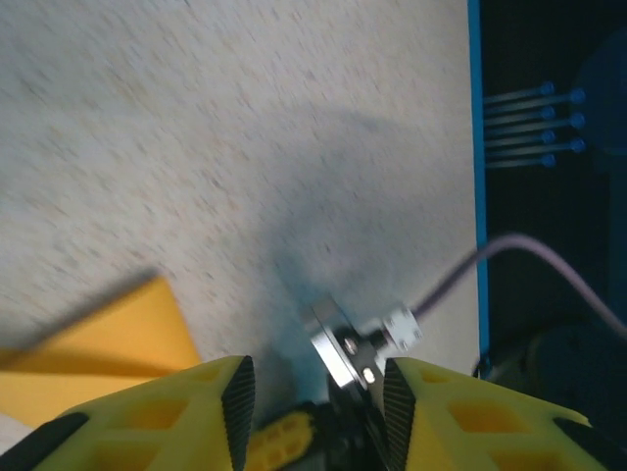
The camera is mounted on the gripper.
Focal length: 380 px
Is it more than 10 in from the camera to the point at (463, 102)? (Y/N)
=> Y
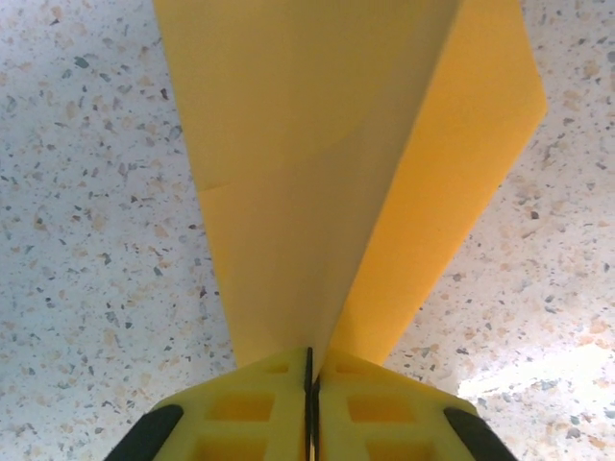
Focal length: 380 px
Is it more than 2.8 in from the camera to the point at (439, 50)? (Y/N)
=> Y
